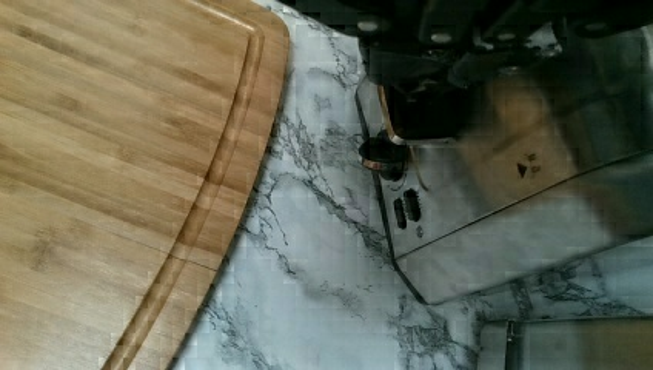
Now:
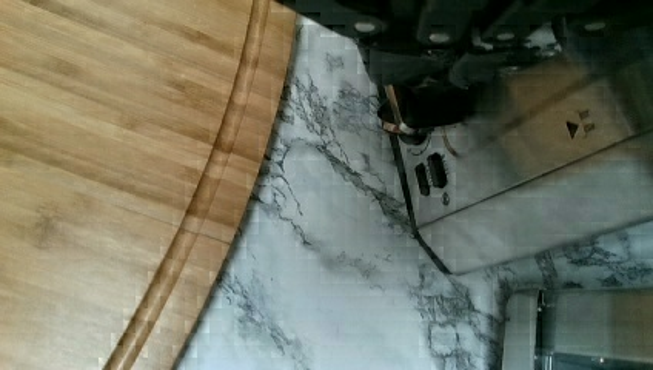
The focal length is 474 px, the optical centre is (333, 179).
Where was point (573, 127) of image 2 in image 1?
[523, 168]
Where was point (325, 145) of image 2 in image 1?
[311, 180]
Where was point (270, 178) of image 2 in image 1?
[257, 209]
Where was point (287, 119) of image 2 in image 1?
[276, 154]
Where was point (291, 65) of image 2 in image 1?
[281, 105]
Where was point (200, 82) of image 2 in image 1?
[195, 118]
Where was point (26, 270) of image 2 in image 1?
[23, 291]
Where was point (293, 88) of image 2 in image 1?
[283, 126]
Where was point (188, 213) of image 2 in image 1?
[178, 241]
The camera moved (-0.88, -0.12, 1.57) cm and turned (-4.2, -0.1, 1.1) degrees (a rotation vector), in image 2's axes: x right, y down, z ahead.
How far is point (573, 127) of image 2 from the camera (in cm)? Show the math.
In image 1: (523, 168)
Lens distortion: small
Without the rotation = (523, 168) rotated by (4.2, 0.1, -1.1) degrees = (524, 129)
Shift in x = 524 - 573 = -49 px
Pixels from centre = 524 - 333 = 191 px
Depth = (focal length * move right - pixels from centre * move ahead) / shift = (474 * (-0.88) - 191 * 1.57) / (-49) = (-417.12 - 299.87) / (-49) = -716.99 / (-49) = 14.6 cm
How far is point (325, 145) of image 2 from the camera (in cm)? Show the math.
In image 1: (311, 180)
Lens distortion: small
Without the rotation = (311, 180) rotated by (4.2, 0.1, -1.1) degrees = (311, 146)
Shift in x = 311 - 325 = -14 px
Pixels from centre = 311 - 333 = -22 px
Depth = (focal length * move right - pixels from centre * move ahead) / shift = (474 * (-0.88) - (-22) * 1.57) / (-14) = (-417.12 - (-34.54)) / (-14) = -382.58 / (-14) = 27.3 cm
